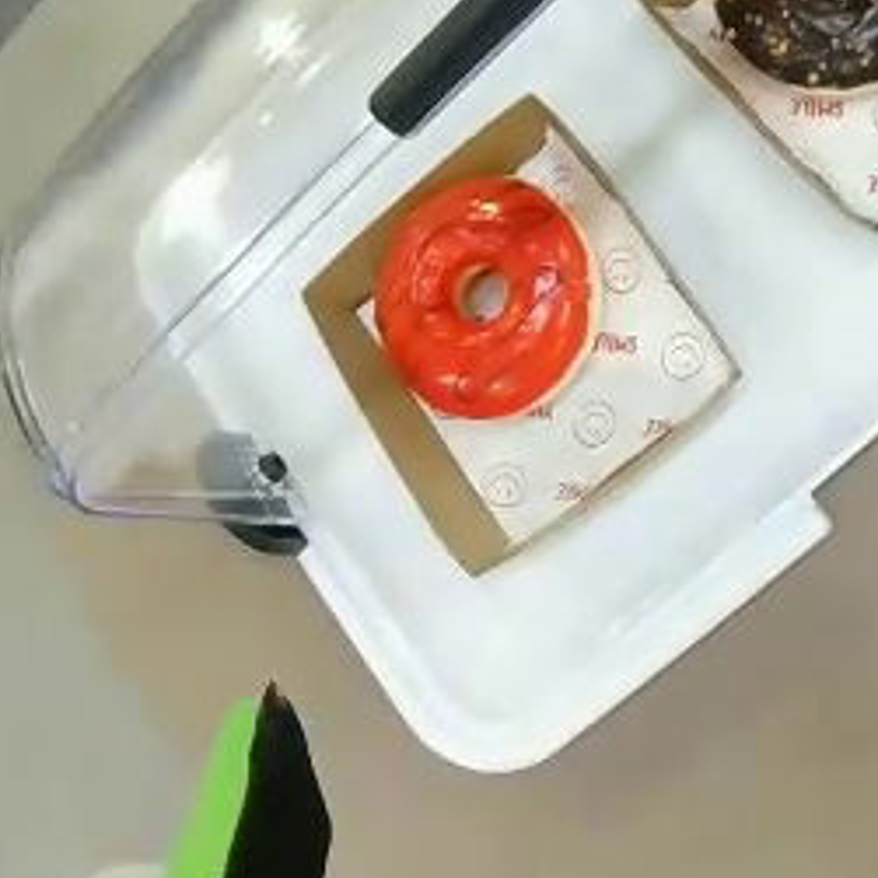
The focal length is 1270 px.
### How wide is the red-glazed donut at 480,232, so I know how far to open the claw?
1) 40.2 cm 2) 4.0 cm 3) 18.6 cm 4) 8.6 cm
4) 8.6 cm

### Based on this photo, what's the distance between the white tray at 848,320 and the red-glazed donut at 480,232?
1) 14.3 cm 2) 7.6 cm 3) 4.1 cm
1) 14.3 cm

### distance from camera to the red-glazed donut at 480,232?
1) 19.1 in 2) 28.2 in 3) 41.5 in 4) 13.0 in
1) 19.1 in

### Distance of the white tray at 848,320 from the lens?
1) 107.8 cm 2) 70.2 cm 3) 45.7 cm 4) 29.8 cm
3) 45.7 cm

